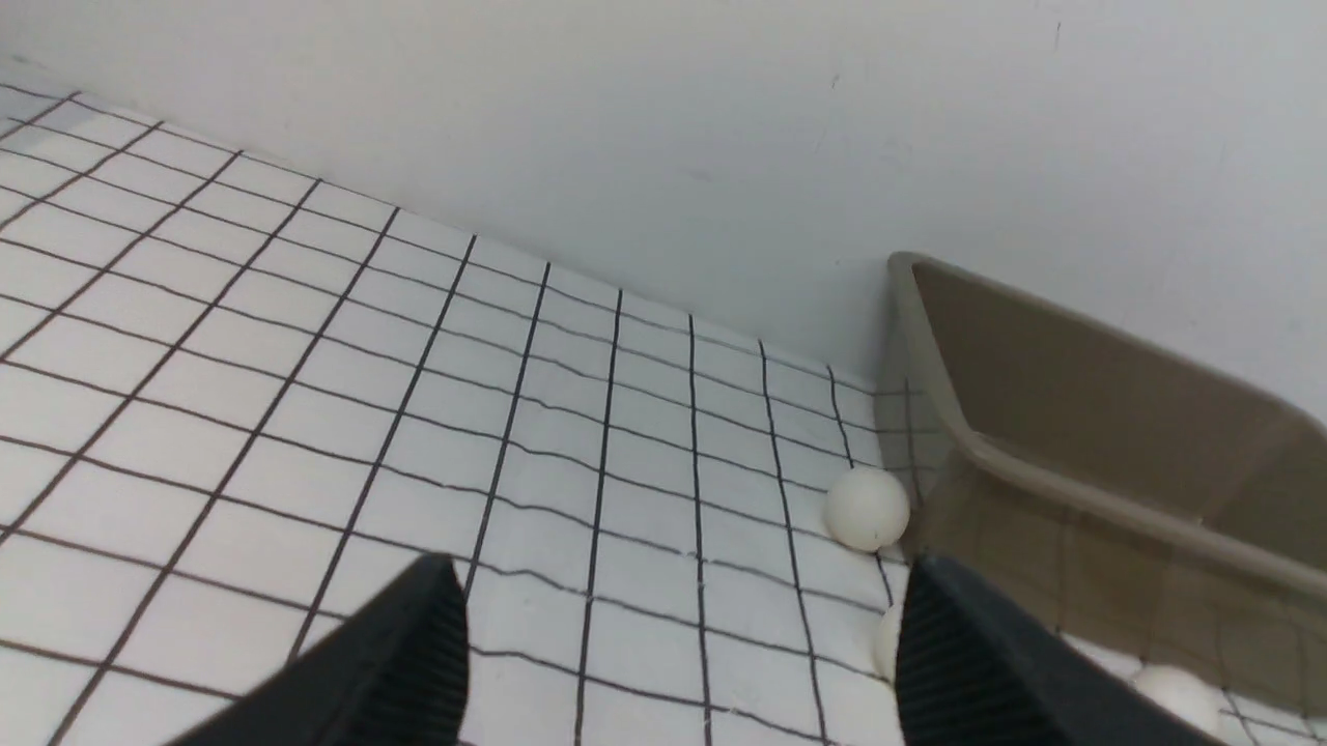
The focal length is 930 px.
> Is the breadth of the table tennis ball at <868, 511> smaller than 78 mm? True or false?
True
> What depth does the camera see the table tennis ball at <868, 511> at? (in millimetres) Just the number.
446
